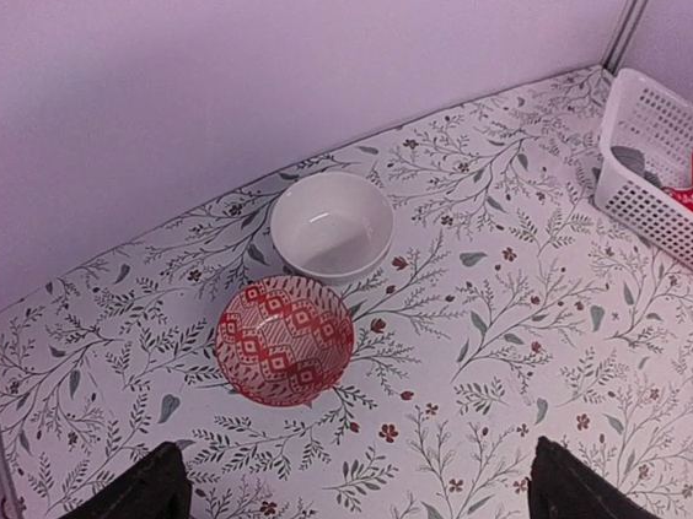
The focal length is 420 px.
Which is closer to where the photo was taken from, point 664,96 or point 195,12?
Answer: point 195,12
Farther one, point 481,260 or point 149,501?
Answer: point 481,260
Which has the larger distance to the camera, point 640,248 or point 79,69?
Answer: point 640,248
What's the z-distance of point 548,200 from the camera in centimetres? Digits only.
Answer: 48.5
